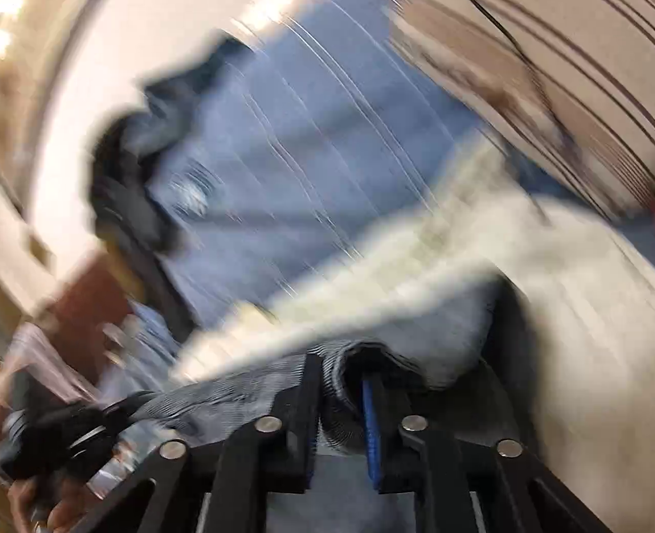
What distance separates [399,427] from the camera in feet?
0.242

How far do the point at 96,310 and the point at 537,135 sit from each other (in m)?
1.346

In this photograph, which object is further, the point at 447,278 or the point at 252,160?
the point at 252,160

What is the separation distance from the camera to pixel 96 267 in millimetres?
1096

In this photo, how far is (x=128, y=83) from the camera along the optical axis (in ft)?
2.421

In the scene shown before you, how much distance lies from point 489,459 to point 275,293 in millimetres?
546

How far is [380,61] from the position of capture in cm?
38.0

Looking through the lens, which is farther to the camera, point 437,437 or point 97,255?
point 97,255

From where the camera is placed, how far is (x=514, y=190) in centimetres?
28.1

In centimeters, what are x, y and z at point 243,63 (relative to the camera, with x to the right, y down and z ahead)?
(-15.5, -37.3, 47.6)

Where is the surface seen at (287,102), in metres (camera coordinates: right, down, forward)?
(-0.065, -0.267, 0.459)

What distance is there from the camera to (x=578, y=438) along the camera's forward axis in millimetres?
117

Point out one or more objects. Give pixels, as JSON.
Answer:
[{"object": "pants", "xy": [346, 371]}]

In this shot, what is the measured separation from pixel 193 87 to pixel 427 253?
0.634m

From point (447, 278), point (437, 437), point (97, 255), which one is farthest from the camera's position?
point (97, 255)

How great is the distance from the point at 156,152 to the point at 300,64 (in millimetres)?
405

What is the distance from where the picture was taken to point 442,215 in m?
0.371

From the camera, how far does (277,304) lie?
559 mm
